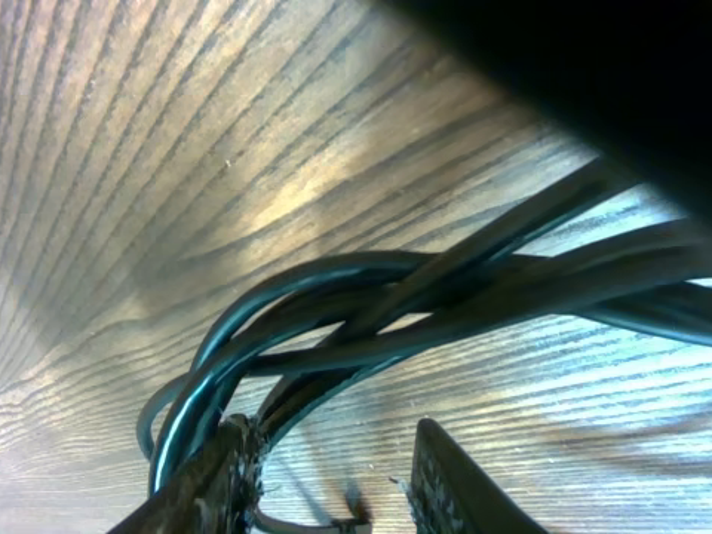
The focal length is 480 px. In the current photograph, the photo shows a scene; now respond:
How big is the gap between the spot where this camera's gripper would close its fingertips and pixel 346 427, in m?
0.092

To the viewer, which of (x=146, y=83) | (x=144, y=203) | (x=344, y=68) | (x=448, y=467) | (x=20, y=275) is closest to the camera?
(x=448, y=467)

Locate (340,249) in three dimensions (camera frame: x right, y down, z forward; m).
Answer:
(-0.004, -0.005, 0.134)

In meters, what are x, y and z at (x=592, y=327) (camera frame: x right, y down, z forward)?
(0.058, 0.015, 0.119)

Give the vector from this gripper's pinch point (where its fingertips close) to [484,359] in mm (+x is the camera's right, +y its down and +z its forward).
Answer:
(39, -8, 43)

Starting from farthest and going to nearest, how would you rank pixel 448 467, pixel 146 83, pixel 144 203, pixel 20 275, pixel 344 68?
pixel 20 275 → pixel 144 203 → pixel 146 83 → pixel 344 68 → pixel 448 467

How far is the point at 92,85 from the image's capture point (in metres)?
0.135

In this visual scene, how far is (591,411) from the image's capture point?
0.134 m

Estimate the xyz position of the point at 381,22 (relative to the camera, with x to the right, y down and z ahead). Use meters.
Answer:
(0.005, -0.050, 0.097)

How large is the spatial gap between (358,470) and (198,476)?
0.473 ft

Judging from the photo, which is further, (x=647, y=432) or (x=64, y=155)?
(x=64, y=155)

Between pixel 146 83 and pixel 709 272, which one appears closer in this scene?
pixel 709 272

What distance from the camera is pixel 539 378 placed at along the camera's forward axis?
0.441 feet

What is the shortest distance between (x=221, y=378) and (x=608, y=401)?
3.98 inches

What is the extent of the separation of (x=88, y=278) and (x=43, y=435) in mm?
211

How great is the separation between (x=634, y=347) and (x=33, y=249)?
21.9cm

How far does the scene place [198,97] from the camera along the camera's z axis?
123mm

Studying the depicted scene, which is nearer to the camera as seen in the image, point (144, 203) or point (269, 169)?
point (269, 169)

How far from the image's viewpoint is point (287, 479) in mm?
225

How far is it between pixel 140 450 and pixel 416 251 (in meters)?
0.234

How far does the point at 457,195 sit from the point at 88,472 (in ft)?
1.154

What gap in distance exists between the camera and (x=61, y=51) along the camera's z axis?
0.132 metres

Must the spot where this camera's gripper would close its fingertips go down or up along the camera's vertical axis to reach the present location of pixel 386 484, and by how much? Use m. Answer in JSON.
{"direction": "down", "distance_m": 0.054}

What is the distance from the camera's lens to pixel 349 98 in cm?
10.9

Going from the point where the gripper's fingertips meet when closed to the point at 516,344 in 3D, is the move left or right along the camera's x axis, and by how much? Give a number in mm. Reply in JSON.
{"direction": "right", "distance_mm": 46}

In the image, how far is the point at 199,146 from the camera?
0.132 m

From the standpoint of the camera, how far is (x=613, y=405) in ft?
0.427
